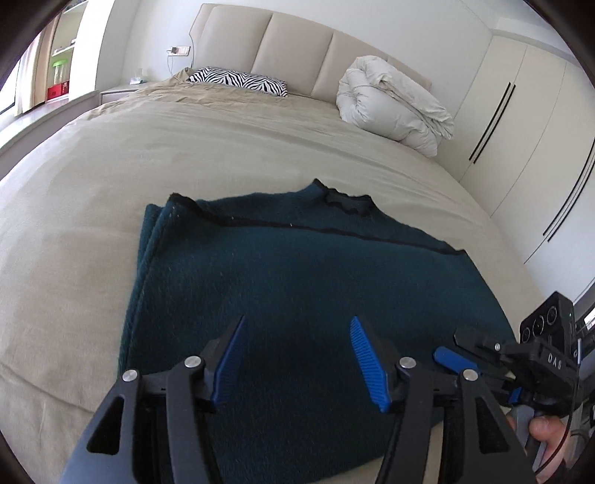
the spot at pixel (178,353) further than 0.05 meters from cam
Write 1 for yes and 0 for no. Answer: 1
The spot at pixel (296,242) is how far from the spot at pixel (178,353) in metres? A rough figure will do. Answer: 0.16 meters
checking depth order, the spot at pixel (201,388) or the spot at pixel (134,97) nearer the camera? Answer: the spot at pixel (201,388)
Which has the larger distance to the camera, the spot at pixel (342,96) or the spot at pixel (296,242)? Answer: the spot at pixel (342,96)
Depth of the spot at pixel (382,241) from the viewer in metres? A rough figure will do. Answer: 0.29 meters
